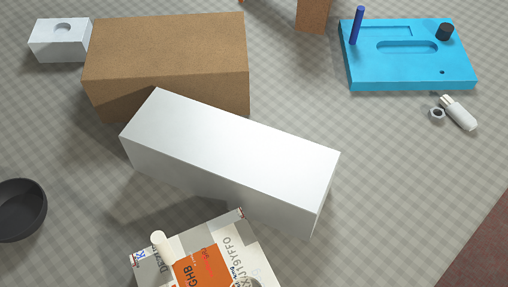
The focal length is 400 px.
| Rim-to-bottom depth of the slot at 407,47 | 0.8 cm |
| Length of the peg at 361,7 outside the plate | 5.4 cm |
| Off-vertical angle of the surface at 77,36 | 90 degrees |
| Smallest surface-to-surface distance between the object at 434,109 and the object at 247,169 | 15.1 cm |
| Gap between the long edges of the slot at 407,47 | 2.5 cm |
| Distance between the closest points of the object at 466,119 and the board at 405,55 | 1.6 cm |
